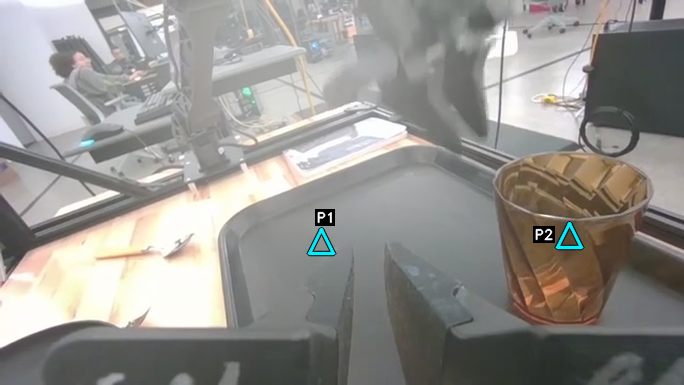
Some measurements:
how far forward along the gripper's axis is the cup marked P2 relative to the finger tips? 9.5 centimeters.
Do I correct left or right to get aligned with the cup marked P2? Right.
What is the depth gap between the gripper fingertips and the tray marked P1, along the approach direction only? 30.5 centimeters.
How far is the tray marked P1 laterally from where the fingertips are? 3.5 centimeters to the left.
